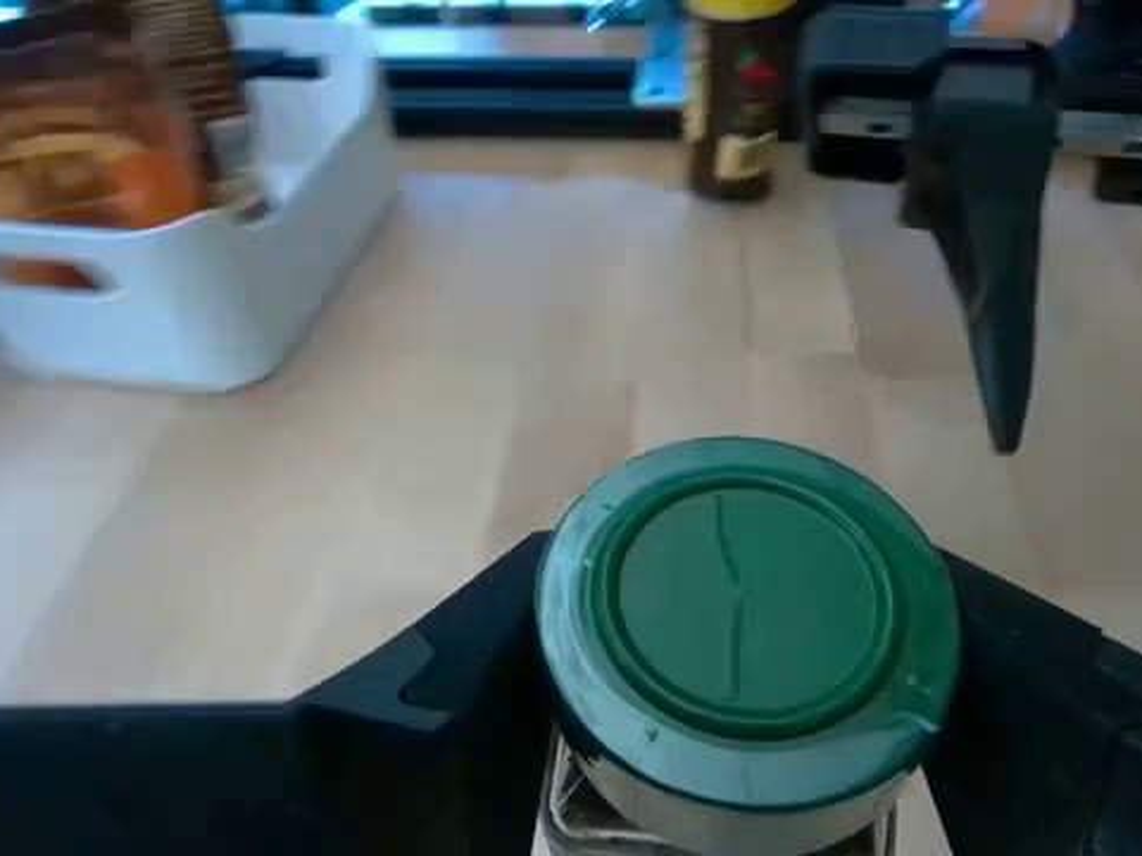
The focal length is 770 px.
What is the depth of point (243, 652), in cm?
23.9
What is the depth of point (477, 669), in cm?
6.8
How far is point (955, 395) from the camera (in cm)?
31.0
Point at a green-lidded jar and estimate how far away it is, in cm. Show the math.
Location: (745, 624)
Edges: (541, 646), (959, 646)
Span in pixels = 959 - 541 = 418 px
Actual span ≈ 4.2 cm
Depth = focal length * actual span / span in pixels = 770 * 4.2 / 418 = 7.7 cm
